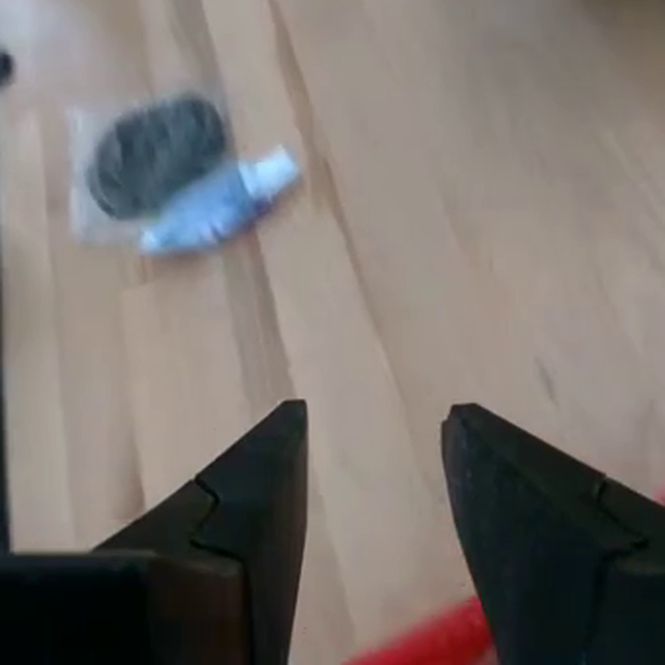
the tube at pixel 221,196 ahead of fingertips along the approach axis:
23 centimeters
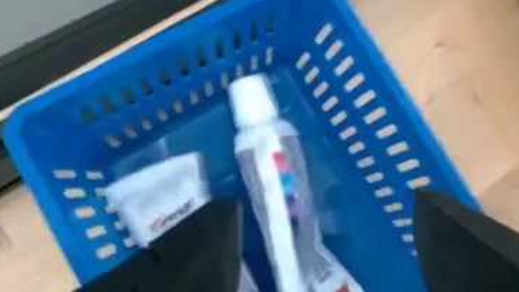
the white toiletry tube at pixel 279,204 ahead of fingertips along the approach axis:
5 centimeters
